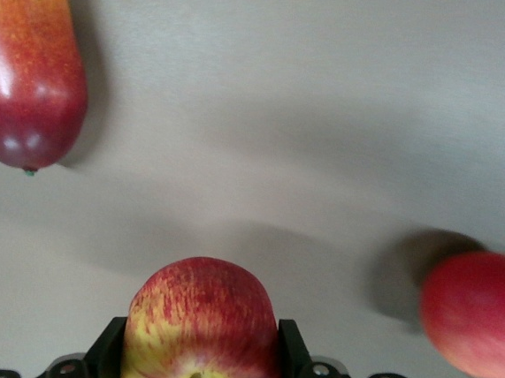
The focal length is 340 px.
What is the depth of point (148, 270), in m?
0.267
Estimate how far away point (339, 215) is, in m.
0.236
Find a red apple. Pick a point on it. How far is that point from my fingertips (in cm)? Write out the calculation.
Where the fingertips would meet: pixel (203, 344), depth ≈ 16.4 cm
Red apple: pixel (462, 295), depth ≈ 19.6 cm
Ahead = object depth - fingertip depth = 19.6 - 16.4 = 3.2 cm
Right of the fingertips ≈ 14.8 cm
Down from the fingertips ≈ -1.6 cm
Distance = sqrt(ahead^2 + right^2 + down^2) = sqrt(3.2^2 + 14.8^2 + (-1.6)^2) = 15.2 cm
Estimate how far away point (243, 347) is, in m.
0.125
